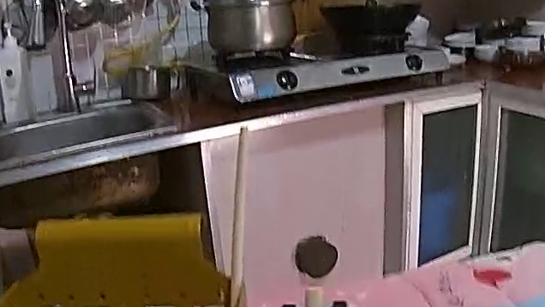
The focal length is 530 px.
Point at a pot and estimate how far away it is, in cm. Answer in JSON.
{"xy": [248, 21], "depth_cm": 130.4}
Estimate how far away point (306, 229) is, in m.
1.422
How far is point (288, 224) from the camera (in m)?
1.382
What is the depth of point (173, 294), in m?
0.298
